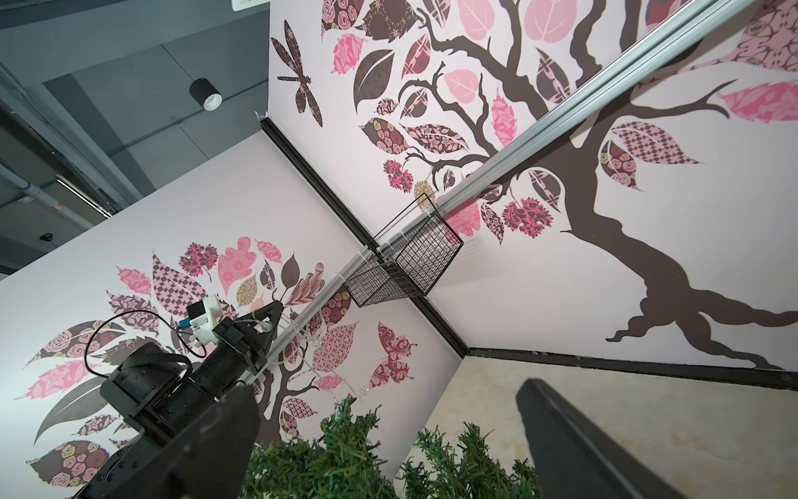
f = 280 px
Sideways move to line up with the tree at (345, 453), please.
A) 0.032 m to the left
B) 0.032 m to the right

A)

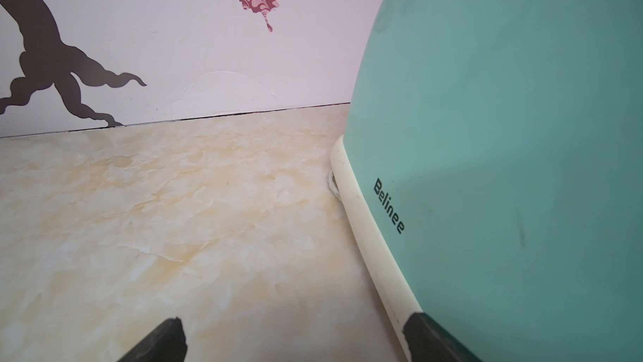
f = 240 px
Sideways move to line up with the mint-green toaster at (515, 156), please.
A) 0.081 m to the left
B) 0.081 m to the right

B)

